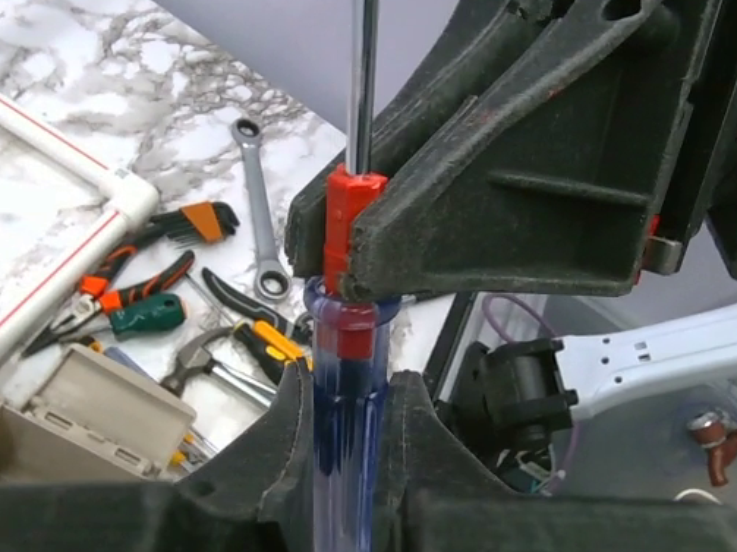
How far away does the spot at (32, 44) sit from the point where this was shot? 606 mm
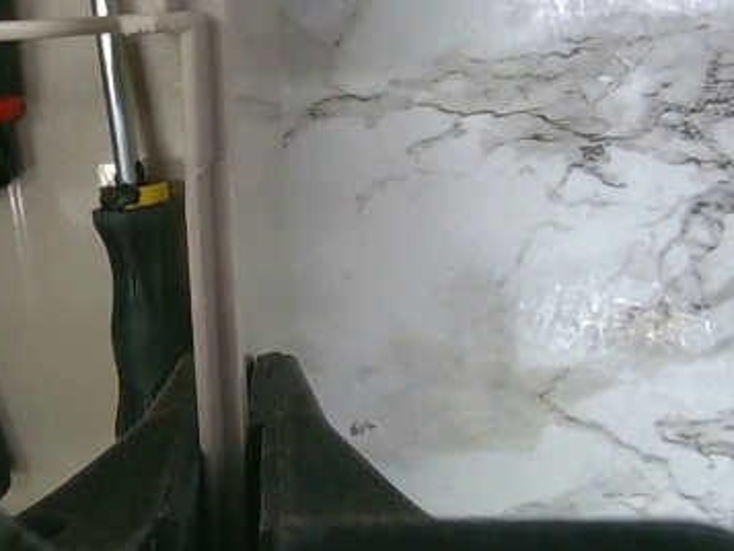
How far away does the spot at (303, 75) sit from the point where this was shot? 209 mm
